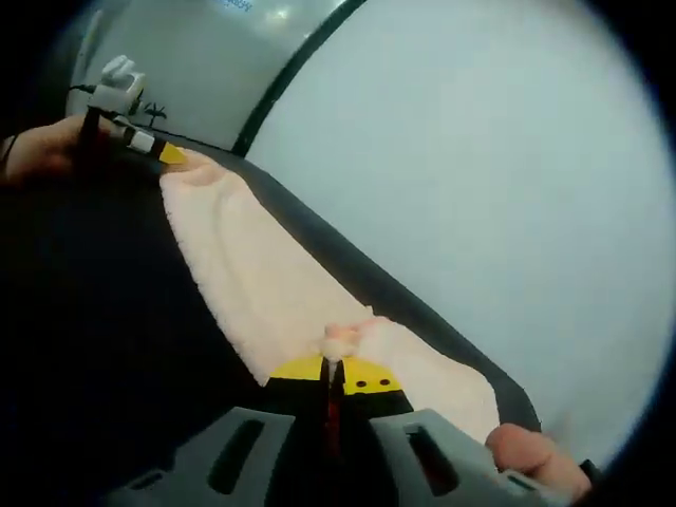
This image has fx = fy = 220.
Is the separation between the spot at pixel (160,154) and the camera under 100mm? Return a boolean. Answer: False
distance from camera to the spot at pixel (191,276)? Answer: About 153mm.
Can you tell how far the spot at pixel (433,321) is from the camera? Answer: About 382mm.
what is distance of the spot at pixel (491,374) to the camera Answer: About 304mm.
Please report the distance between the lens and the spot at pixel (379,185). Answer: About 527mm.
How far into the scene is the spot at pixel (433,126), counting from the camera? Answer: About 452mm.
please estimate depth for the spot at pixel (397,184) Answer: About 505mm.
